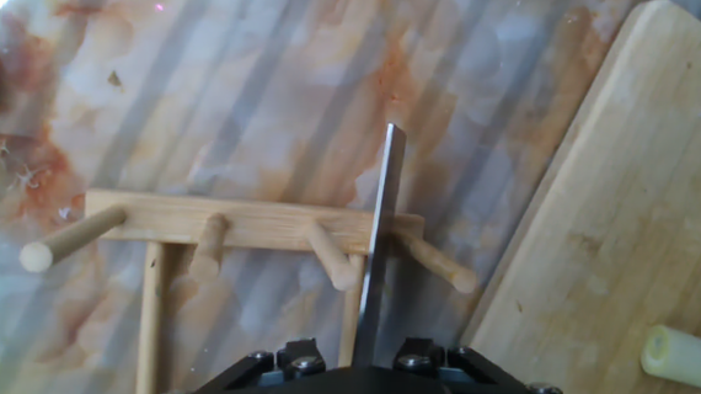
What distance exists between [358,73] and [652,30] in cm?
15.2

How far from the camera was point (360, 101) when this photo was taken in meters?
0.278

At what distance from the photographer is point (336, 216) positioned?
0.262 meters

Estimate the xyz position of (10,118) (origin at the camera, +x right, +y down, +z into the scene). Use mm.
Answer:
(-151, -35, 253)

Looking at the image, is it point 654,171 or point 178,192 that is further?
point 654,171

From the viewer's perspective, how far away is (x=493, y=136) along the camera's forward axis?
0.292 metres

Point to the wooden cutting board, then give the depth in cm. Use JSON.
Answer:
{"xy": [624, 200], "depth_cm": 28.9}

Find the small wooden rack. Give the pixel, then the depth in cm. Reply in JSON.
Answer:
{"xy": [256, 218], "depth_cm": 26.2}

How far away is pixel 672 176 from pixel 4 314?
338 mm

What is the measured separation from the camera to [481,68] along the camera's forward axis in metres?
0.287

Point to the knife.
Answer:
[381,224]

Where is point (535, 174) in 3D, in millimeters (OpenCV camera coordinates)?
(101, -12, 299)

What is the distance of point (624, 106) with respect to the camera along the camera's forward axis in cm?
28.2

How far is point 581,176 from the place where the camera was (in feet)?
0.927

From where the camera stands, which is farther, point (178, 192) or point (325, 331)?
point (325, 331)

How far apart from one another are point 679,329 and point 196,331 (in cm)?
26.0

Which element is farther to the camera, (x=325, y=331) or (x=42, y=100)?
(x=325, y=331)

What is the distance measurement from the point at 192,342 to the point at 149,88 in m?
0.124

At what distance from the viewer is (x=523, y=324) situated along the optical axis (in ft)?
0.941

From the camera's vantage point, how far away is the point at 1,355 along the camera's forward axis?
0.263 m
